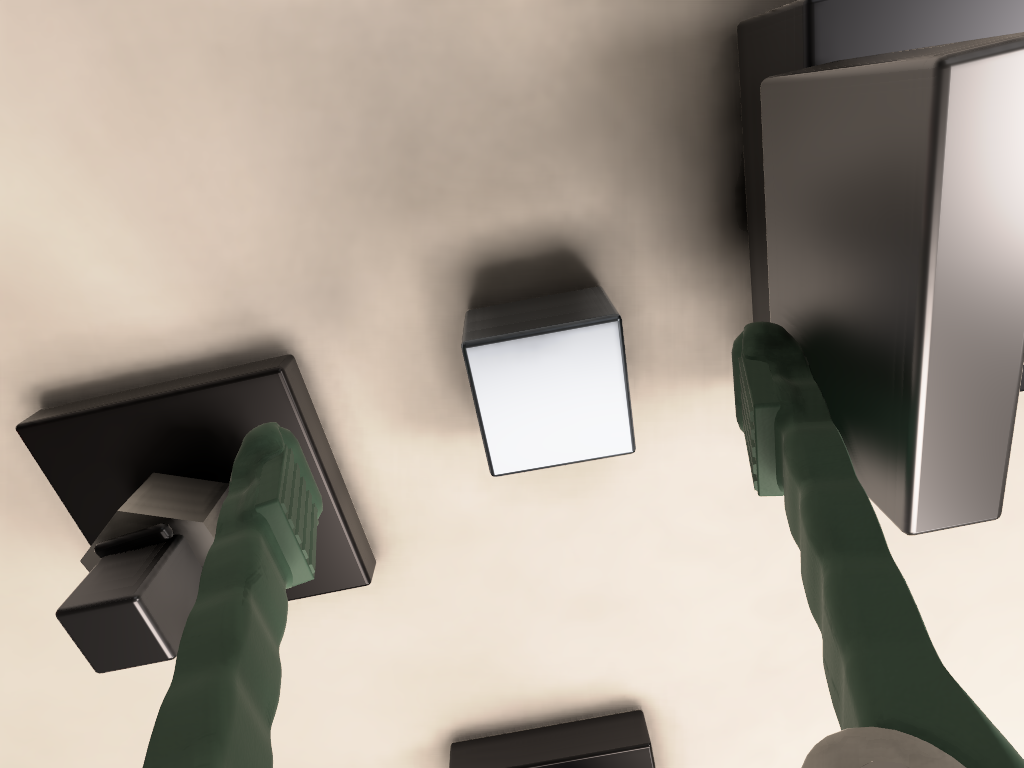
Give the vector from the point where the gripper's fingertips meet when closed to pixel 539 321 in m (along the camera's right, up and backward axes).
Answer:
(0.007, 0.031, -0.011)

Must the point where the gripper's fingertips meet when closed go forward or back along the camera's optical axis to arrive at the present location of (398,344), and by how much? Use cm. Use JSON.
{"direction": "forward", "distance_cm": 4.2}

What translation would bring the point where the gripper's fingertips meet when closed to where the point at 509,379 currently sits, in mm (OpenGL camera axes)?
(-2, 12, -11)

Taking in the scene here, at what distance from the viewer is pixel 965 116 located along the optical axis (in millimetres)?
90

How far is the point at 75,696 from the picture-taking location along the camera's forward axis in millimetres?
287

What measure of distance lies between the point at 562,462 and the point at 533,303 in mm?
55

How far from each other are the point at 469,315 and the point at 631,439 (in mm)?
69

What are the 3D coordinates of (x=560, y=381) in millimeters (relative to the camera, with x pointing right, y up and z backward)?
(15, 1, -189)

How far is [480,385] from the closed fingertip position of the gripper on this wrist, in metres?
0.019

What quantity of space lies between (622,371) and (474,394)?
1.85 inches

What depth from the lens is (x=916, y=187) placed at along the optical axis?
9.8 centimetres

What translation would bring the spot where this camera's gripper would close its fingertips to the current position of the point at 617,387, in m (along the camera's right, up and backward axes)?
(0.032, 0.010, -0.014)

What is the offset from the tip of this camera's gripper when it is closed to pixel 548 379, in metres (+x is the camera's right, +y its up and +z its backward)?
(0.010, 0.012, -0.012)

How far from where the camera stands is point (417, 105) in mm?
187

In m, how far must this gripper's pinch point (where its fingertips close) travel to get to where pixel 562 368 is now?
0.024

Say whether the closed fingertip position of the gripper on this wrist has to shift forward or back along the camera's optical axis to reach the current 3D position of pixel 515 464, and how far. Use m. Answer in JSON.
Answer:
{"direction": "forward", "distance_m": 0.024}

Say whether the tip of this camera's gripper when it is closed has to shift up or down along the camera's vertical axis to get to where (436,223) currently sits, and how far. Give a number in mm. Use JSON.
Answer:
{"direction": "up", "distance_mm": 65}

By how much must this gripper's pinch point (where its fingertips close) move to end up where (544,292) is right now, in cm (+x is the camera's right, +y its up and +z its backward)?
(1.0, 4.3, -3.6)

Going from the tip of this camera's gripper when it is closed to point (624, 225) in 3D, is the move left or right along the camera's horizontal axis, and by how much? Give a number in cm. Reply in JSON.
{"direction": "right", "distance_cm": 3.7}

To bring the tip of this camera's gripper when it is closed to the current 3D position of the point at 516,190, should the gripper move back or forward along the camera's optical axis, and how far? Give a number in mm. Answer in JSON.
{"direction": "forward", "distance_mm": 22}
